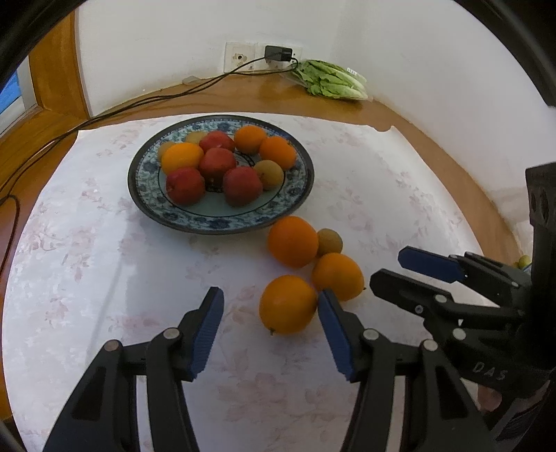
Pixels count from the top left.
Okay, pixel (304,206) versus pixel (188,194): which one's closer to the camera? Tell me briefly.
It's pixel (188,194).
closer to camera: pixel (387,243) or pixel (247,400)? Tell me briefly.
Pixel (247,400), by the look of it.
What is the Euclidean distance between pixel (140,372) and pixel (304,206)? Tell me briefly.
About 17.5 cm apart.
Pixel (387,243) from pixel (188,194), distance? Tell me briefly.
Somewhere around 18.3 cm.
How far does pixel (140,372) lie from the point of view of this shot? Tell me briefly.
It's 6.2 cm away.
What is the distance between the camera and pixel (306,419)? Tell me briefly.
9.8 cm from the camera.
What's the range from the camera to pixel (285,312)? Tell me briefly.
Somewhere near 11.1 cm.
